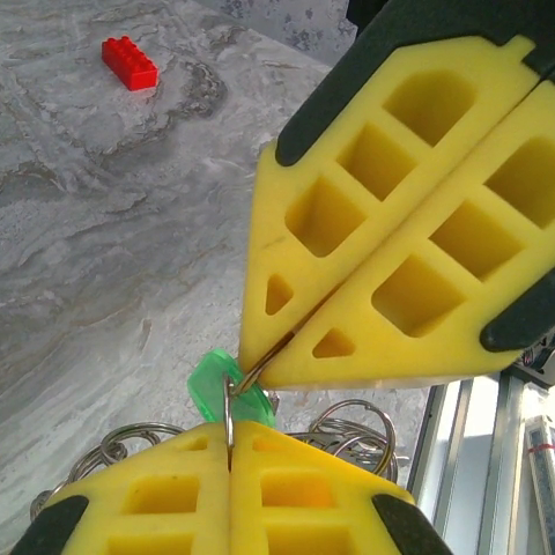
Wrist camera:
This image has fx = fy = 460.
From end to end, how long is the red block seen at x=126, y=60? Roughly is fine. Reply in plain English.
3 inches or so.

Before I pick it up, is the red block seen at x=126, y=60 wider than 0.8 inches? True or false?
true

Camera distance of the red block seen at x=126, y=60? Roughly is fine. Reply in plain English.
Approximately 18 inches.

